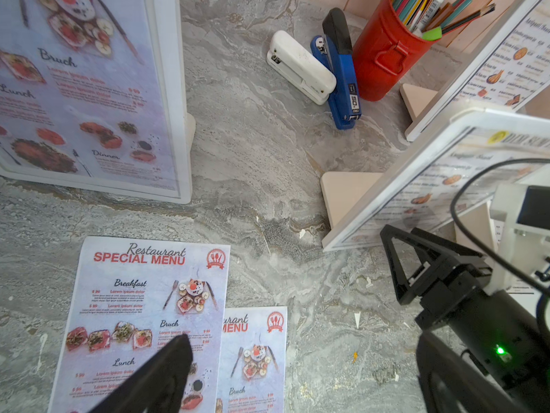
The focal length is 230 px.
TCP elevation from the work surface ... 189 millimetres
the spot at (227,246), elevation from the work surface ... 0 millimetres
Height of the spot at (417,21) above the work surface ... 100 millimetres
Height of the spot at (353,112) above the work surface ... 34 millimetres
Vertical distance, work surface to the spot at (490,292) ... 145 millimetres
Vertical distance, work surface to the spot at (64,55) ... 138 millimetres
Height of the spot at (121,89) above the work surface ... 126 millimetres
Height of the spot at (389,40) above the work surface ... 92 millimetres
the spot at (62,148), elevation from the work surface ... 57 millimetres
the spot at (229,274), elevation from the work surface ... 0 millimetres
